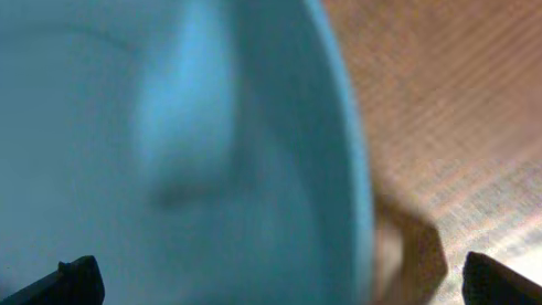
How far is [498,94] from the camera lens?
106 mm

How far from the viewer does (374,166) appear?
0.363 feet

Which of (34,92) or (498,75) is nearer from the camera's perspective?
(498,75)

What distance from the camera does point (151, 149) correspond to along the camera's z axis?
0.396ft

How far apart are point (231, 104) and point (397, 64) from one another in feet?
0.178

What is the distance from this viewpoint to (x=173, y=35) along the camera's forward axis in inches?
4.70

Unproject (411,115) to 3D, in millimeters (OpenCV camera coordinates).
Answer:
(43, -11, 109)

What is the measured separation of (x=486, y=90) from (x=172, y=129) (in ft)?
0.325

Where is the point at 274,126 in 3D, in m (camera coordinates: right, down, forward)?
(0.001, -0.008, 0.115)

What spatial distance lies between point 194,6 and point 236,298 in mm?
97

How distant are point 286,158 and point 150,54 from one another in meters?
0.058

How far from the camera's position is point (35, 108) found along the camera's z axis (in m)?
0.127

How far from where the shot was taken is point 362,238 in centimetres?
11.0

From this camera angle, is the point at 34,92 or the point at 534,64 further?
the point at 34,92

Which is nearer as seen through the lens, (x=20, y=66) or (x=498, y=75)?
(x=498, y=75)

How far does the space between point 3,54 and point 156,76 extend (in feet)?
0.195

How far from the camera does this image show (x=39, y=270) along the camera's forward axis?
12.6 cm

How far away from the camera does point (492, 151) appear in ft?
0.347

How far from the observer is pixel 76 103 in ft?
0.410

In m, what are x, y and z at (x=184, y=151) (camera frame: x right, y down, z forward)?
(-0.028, 0.000, 0.119)

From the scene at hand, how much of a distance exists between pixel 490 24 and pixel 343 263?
0.085 m
